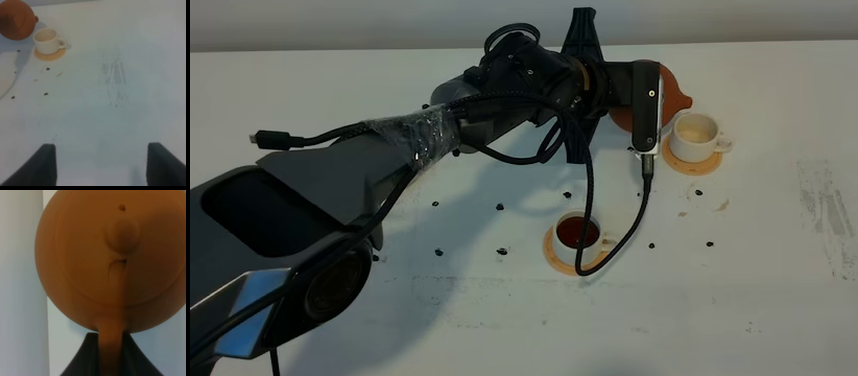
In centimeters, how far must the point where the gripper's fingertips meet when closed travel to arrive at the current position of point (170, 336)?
7.0

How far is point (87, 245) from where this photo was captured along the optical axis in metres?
0.100

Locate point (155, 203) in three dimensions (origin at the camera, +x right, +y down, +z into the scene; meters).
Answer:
(0.027, -0.034, 0.100)

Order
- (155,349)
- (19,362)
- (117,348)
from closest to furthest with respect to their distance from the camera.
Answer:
(117,348)
(155,349)
(19,362)

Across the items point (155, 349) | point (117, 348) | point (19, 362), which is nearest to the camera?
point (117, 348)

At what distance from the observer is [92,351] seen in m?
0.098

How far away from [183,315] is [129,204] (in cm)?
10.0

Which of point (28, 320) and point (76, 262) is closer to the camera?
point (76, 262)

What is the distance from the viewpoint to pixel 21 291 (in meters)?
0.310

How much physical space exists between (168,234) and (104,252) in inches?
1.13

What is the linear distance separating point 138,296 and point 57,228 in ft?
0.148

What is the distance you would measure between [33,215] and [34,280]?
0.080 metres

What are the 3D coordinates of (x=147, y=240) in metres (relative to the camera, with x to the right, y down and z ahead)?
(0.023, -0.018, 0.099)

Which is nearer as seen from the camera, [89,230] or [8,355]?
[89,230]

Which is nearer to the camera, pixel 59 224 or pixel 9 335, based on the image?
pixel 59 224

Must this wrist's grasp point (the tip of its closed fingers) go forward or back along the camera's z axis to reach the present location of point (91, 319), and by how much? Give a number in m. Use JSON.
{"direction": "back", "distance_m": 0.021}

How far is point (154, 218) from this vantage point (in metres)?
0.099

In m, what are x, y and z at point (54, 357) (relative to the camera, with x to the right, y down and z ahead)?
(-0.045, 0.086, 0.276)

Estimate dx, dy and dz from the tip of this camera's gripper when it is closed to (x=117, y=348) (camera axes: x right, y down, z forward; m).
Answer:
(0.001, -0.004, -0.026)

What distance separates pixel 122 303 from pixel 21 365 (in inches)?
9.46

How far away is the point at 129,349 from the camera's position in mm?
99

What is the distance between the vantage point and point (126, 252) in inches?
3.89

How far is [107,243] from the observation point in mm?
99

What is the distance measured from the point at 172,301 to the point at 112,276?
0.098 feet

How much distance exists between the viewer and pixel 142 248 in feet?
0.325

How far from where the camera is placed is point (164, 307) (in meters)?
0.103

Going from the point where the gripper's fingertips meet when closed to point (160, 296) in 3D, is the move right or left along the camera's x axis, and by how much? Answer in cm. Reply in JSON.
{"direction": "right", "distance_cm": 2.0}
